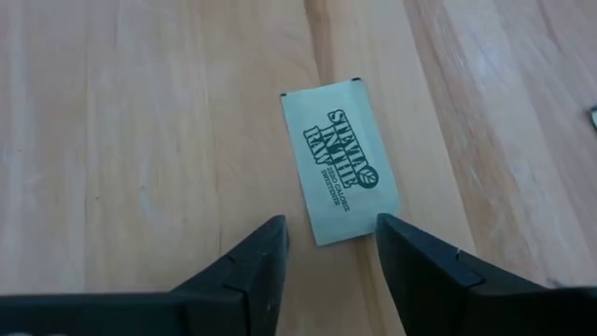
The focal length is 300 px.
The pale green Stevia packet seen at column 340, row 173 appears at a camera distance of 11.4 cm.
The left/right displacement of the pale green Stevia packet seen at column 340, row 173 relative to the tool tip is 0.5 cm to the right.
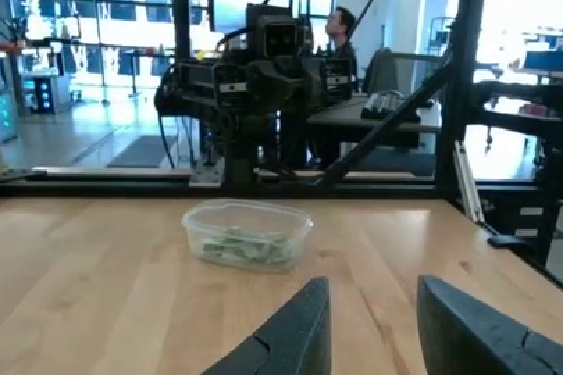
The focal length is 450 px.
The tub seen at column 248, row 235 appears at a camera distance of 51.0 cm.
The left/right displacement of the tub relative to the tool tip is 10.3 cm to the left.
